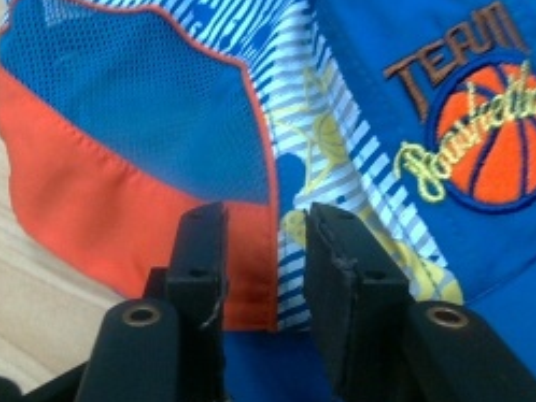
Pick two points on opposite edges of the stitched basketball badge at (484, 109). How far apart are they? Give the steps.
Physical span ≈ 3.3 cm
Edges: (467, 205), (494, 55)
Apparent span = √((494 - 467)² + (205 - 55)²) = 152 px
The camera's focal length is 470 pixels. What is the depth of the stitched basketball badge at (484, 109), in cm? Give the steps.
Distance = focal length · physical span / apparent span = 470 · 3.3 / 152 = 10.2 cm
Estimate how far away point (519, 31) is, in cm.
10.2
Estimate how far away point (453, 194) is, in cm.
10.4
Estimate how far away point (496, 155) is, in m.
0.103
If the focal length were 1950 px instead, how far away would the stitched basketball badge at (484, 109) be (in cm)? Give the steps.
Distance = focal length · physical span / apparent span = 1950 · 3.3 / 152 = 42.3 cm
